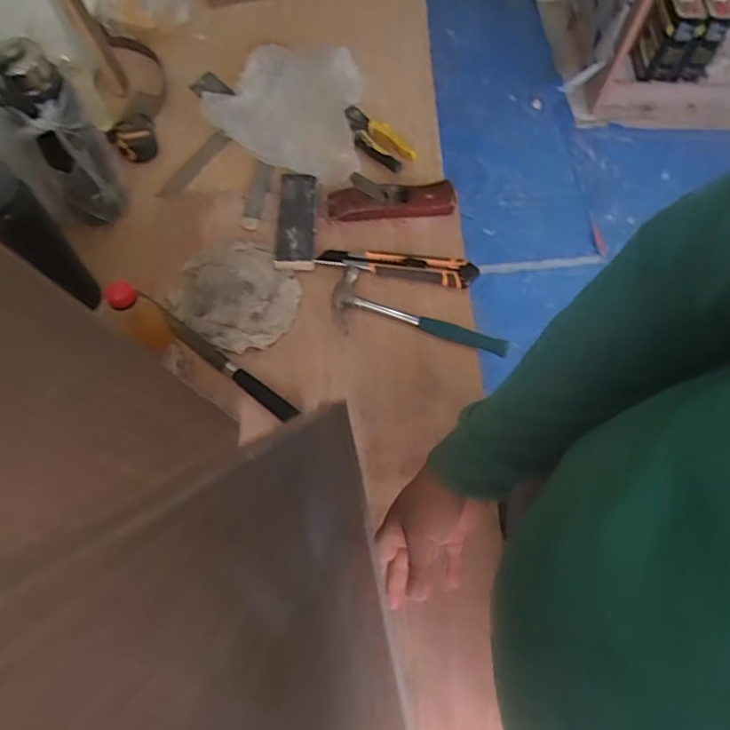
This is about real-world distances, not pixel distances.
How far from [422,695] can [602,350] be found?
1.441 ft

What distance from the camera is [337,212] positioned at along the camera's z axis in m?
0.87

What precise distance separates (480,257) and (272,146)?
0.84 m

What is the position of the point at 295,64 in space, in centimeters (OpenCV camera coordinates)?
(-12.5, -53.8, 101.9)

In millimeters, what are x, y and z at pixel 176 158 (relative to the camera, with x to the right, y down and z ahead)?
(-306, -335, 922)

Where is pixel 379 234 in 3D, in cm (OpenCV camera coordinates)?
(2.2, -19.8, 86.1)

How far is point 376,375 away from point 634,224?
118.1 centimetres

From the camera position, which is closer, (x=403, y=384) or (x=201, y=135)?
(x=403, y=384)

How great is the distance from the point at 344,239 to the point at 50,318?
1.643ft

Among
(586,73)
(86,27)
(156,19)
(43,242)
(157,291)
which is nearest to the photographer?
(43,242)

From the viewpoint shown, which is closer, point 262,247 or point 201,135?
point 262,247

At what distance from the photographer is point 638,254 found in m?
0.36

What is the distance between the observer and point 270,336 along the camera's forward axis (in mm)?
783

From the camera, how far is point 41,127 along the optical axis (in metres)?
0.70

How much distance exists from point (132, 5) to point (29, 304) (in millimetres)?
886

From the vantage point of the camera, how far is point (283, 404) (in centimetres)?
73.2

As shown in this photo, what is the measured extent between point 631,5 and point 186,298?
4.606 ft

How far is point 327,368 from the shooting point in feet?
2.55

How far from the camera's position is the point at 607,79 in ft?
5.28

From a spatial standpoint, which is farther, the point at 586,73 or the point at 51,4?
the point at 586,73

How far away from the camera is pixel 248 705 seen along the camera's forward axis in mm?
184

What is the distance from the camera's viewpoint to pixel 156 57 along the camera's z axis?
41.18 inches

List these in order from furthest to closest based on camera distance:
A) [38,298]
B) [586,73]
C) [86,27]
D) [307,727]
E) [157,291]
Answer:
1. [586,73]
2. [86,27]
3. [157,291]
4. [38,298]
5. [307,727]
